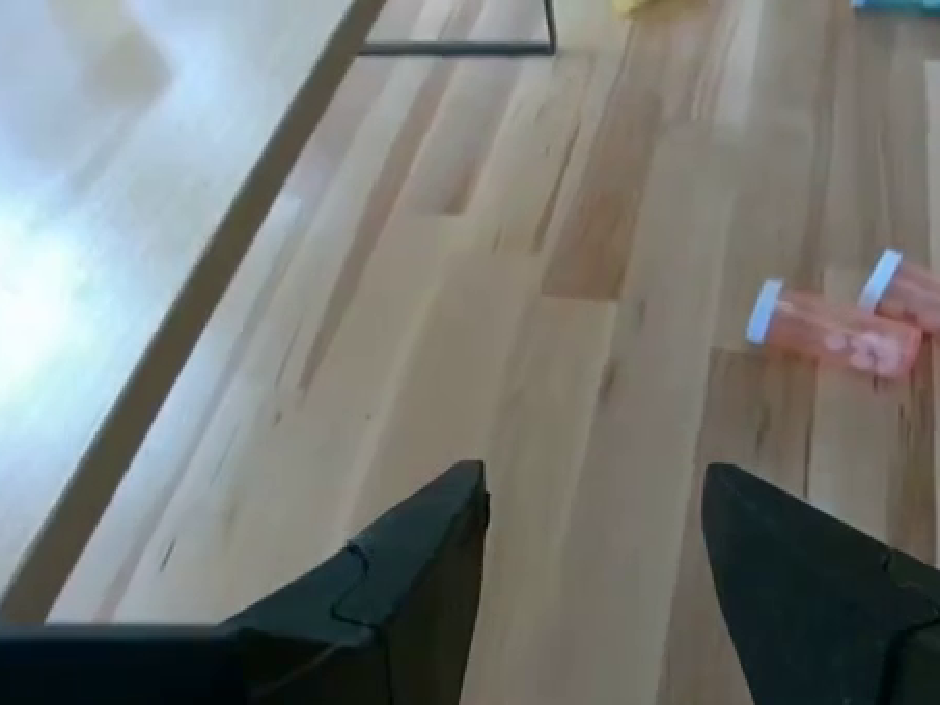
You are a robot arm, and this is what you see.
The white cap at 889,262 and the pink bottle at 839,334 sit about 3 cm from each other.
Edge to edge, the pink bottle at 839,334 spans 2 cm.
The physical length of the pink bottle at 839,334 comes to roughly 6 cm.
